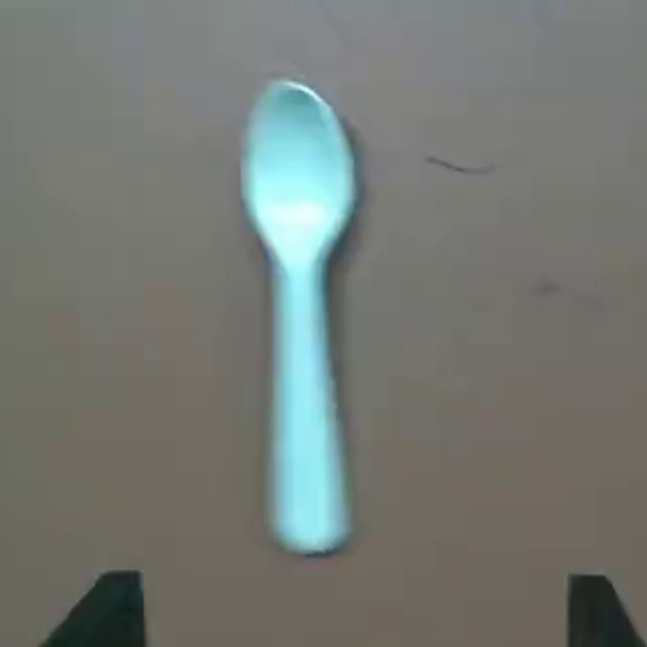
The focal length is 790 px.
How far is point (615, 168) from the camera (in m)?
0.24
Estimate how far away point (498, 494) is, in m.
0.26
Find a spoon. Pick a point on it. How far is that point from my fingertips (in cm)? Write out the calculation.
Where the fingertips would meet: pixel (362, 589), depth ≈ 15.6 cm
Spoon: pixel (302, 191), depth ≈ 25.0 cm
Ahead = object depth − fingertip depth = 25.0 − 15.6 = 9.4 cm
Right of the fingertips ≈ -2.4 cm
Down from the fingertips ≈ -9.4 cm
Straight-line distance = √(ahead² + right² + down²) = √(9.4² + (-2.4)² + (-9.4)²) = 13.5 cm
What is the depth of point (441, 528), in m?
0.27
